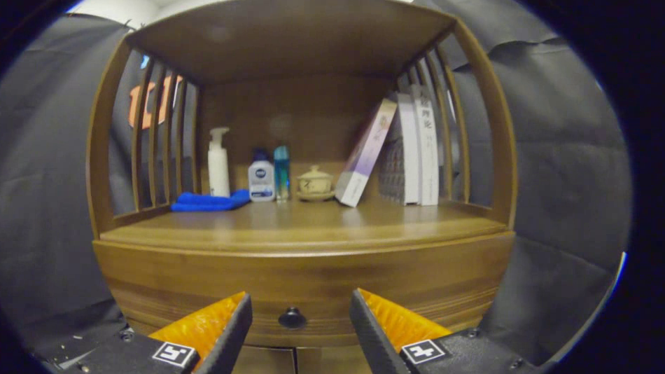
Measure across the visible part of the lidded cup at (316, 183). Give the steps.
True size ≈ 7.5 cm
Opposite edges: (297, 183), (332, 183)
Apparent size = 332 − 297 = 35 px
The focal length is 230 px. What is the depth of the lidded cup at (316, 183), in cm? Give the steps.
Depth = focal length × true size ÷ apparent size = 230 × 7.5 ÷ 35 = 49.3 cm
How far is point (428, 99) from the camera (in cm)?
34.5
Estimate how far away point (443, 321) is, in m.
0.205
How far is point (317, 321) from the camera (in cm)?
21.0
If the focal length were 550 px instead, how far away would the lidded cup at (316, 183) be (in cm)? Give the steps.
Depth = focal length × true size ÷ apparent size = 550 × 7.5 ÷ 35 = 117.9 cm
